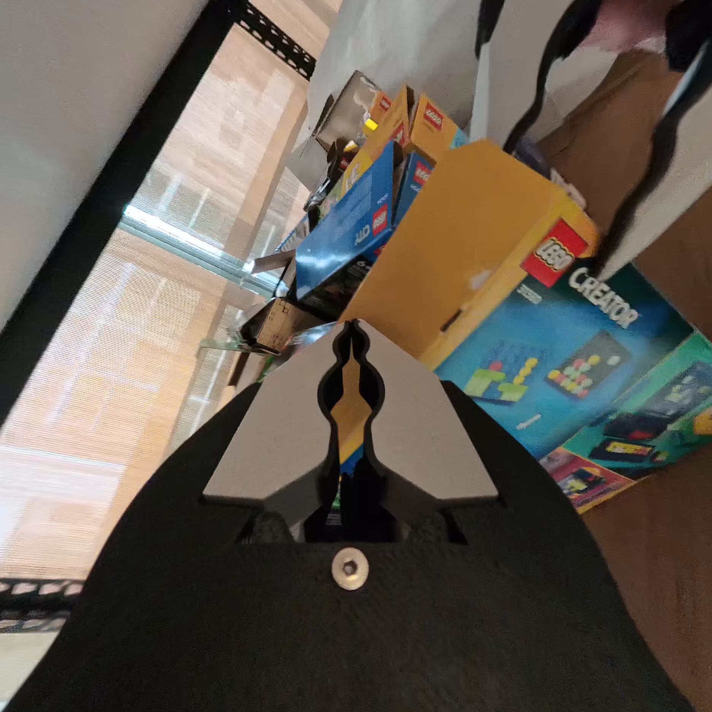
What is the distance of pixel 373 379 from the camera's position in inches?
3.91

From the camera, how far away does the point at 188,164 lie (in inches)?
25.82

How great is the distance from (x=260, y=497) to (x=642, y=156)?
0.521 metres

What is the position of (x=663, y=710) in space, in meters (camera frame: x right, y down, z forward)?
(0.040, 0.046, 0.040)

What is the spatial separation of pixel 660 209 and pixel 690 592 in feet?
0.901

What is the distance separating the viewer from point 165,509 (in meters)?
0.061

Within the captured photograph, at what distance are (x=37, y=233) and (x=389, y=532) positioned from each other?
60.9 centimetres

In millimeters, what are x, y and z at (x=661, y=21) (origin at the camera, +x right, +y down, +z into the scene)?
(110, -120, 111)

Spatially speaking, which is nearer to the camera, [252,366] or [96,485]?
[252,366]

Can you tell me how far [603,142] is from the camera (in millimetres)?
404

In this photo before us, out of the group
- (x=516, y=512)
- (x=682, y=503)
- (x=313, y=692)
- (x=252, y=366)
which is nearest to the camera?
(x=313, y=692)

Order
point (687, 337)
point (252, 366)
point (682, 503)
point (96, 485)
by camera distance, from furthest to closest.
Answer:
point (96, 485), point (252, 366), point (682, 503), point (687, 337)

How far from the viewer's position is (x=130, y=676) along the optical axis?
0.127 feet

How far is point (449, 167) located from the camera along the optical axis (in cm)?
11.9

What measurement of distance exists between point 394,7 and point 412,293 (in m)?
0.613

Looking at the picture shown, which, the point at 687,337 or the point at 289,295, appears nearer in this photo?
the point at 687,337

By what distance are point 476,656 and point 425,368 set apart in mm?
71

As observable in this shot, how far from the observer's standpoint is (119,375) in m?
0.543

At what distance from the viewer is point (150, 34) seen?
509mm

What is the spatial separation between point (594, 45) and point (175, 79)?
0.797 metres

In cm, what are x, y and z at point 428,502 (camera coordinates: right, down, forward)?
(1.5, 3.0, 6.3)

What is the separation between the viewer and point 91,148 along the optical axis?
0.478m

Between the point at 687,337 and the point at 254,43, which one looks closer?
the point at 687,337
